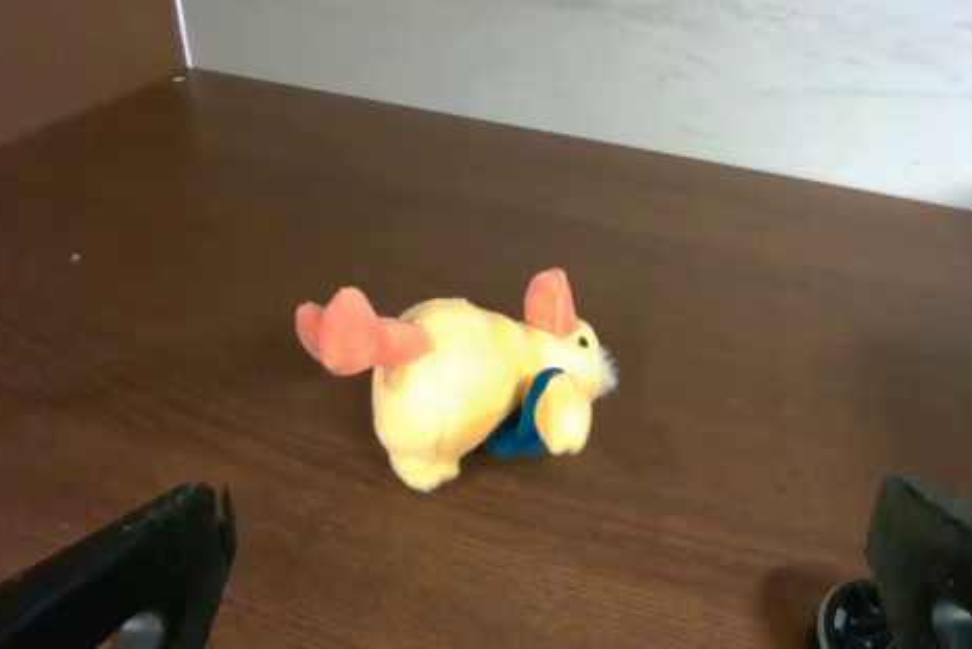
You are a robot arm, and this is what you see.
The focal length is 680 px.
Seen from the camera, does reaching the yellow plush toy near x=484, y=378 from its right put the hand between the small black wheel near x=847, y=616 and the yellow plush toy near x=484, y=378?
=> yes
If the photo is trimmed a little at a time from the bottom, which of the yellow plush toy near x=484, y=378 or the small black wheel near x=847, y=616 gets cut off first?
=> the small black wheel
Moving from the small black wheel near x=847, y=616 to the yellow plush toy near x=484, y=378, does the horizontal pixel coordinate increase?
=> no
